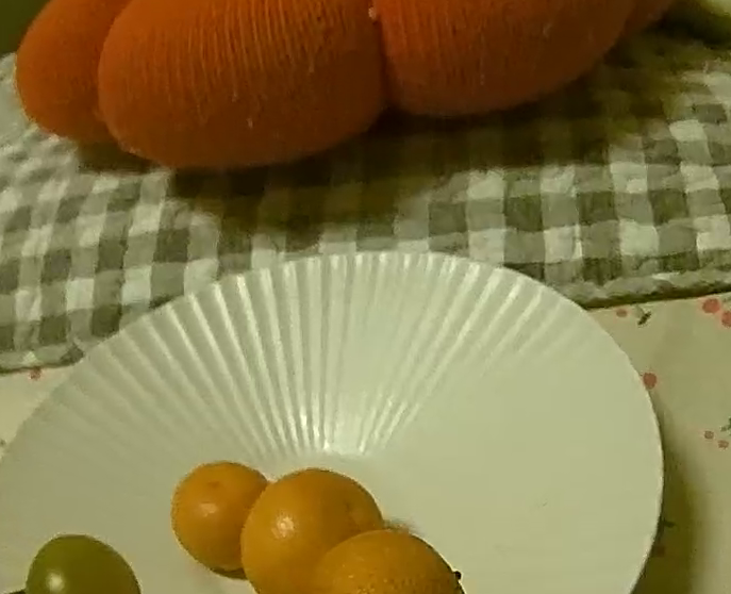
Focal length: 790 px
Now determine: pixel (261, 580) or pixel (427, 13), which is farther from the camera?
pixel (427, 13)
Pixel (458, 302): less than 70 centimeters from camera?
yep
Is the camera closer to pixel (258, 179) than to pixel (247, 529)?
nope
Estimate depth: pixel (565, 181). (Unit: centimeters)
32.8 centimeters
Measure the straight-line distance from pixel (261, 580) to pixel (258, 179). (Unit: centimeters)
20.8 centimeters
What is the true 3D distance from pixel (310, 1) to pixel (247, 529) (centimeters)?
20.7 centimeters
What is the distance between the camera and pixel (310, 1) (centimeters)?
30.6 centimeters
